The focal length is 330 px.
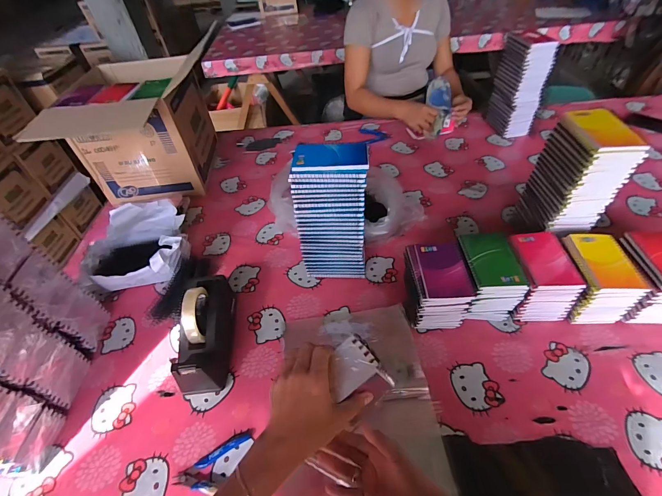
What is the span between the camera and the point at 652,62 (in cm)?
171.5

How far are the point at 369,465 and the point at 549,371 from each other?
366 mm

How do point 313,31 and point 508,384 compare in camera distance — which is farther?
point 313,31

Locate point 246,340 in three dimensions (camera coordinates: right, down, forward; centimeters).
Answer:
(-17.0, 18.6, 66.3)

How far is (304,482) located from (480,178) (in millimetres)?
894

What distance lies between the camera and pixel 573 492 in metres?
0.472

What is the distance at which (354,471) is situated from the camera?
1.499 feet

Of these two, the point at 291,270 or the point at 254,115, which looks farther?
the point at 254,115

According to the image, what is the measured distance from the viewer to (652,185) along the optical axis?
0.903m

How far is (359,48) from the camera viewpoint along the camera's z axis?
110.5cm

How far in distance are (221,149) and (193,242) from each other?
47.2 cm

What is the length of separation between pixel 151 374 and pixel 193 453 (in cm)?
18.0

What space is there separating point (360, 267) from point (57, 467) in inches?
24.86

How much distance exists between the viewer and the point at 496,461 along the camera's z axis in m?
0.503

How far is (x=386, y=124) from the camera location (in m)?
1.223

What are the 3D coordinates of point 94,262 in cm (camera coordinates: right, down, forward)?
(-53.0, 3.2, 73.9)

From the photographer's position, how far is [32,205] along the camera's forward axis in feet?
6.036

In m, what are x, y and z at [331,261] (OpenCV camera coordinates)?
(0.000, 0.030, 0.723)

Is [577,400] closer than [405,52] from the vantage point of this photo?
Yes

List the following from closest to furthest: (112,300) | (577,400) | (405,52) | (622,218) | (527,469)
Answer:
1. (527,469)
2. (577,400)
3. (112,300)
4. (622,218)
5. (405,52)

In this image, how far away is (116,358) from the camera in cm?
66.7

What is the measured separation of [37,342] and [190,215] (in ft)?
1.595

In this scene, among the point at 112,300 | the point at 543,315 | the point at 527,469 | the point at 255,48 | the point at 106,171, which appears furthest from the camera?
the point at 255,48
